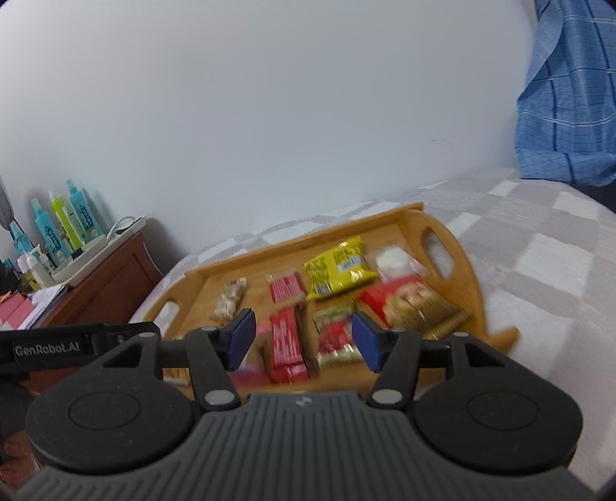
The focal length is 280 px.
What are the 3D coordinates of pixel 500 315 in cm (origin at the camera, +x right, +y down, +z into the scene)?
(16.0, 5.7, 19.0)

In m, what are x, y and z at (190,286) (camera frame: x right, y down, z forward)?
(-0.168, 0.061, 0.399)

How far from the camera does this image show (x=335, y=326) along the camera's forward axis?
0.740 ft

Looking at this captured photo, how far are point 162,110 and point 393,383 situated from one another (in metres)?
0.669

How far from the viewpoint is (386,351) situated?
89 mm

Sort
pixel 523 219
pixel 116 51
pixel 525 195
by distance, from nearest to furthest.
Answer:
pixel 523 219, pixel 525 195, pixel 116 51

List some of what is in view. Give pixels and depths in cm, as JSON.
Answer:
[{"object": "red bar", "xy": [287, 343], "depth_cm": 22.5}, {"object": "grey-and-white checked blanket", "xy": [539, 270], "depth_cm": 20.7}]

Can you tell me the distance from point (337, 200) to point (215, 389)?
557 millimetres

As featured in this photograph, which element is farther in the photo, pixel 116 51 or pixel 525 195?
pixel 116 51

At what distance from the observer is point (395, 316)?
0.185m

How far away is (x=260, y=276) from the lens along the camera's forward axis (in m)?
0.377

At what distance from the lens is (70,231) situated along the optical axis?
0.543m

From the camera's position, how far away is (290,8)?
41.2cm

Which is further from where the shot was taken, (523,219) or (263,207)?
(263,207)

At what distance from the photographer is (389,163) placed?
0.544 meters

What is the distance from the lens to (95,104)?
528mm

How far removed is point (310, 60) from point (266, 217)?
0.347m

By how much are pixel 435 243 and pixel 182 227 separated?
58.6 centimetres
